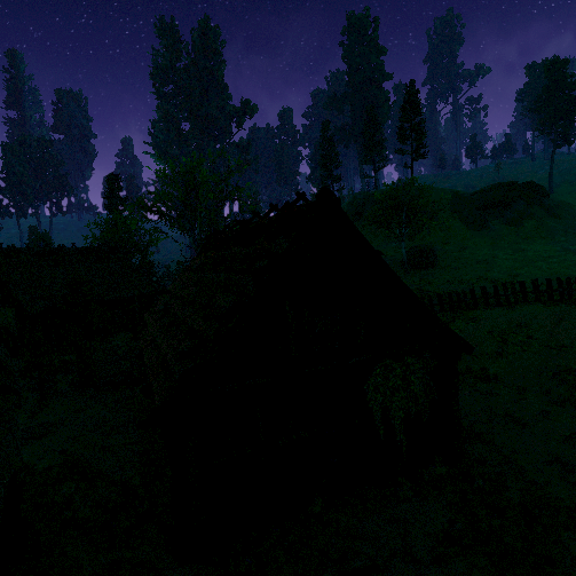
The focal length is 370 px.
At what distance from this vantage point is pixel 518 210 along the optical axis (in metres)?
50.3

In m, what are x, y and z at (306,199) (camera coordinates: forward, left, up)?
(10.17, -0.47, 2.45)

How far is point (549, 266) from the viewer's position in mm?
36718

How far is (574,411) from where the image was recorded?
549 inches

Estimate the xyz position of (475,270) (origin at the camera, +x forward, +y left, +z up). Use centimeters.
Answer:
(3892, -1917, 181)

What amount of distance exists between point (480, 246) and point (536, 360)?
3330cm

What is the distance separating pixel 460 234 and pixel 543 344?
120 ft

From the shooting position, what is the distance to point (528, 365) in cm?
1719

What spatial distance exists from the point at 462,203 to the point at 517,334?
40.1m

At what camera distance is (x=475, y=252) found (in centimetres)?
4496

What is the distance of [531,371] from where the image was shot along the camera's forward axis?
16857 mm

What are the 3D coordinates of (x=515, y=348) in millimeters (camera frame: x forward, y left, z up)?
(18285, -10855, -2894)

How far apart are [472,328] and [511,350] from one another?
8.98ft

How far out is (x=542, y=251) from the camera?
4103 centimetres

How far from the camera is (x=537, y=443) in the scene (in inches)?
470

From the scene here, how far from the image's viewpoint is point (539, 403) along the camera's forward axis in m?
14.7
